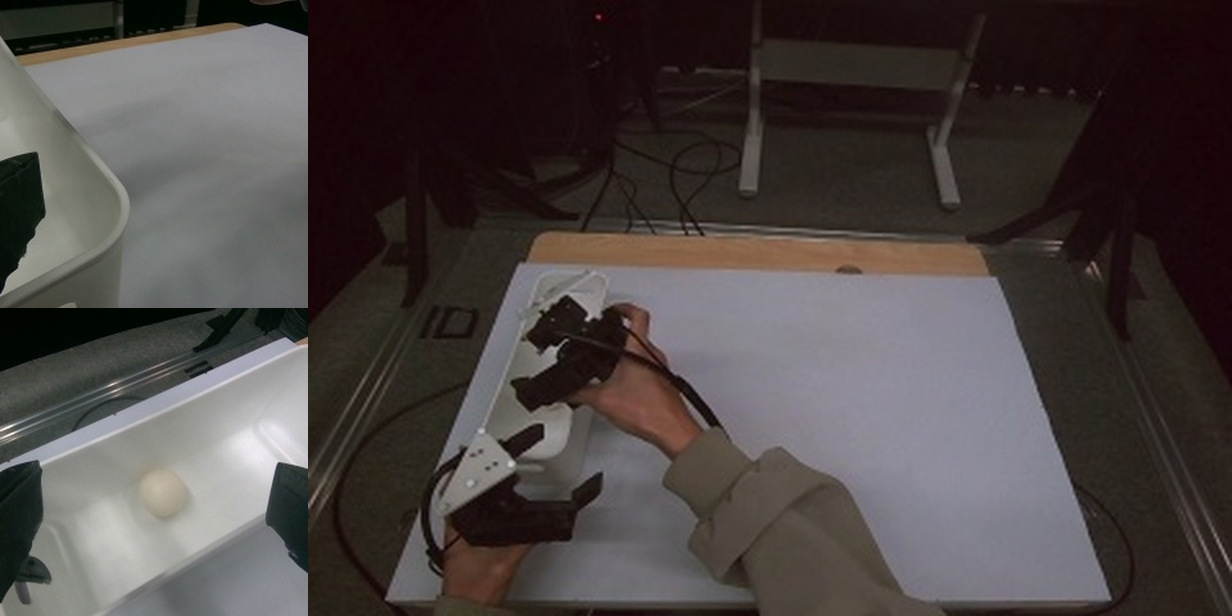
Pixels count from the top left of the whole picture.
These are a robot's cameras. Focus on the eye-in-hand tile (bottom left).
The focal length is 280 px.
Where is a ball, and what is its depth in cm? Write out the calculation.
Location: (163, 493)
Edge pixels: (142, 506), (182, 479)
Apparent size = √((182 − 142)² + (506 − 479)²) = 48 px
Real size ≈ 4.5 cm
Depth = focal length × real size / apparent size = 280 × 4.5 / 48 = 26.2 cm
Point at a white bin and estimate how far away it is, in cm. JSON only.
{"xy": [266, 404], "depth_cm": 26.6}
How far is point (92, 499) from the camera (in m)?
0.248
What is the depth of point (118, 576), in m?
0.232
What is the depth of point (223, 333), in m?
1.221
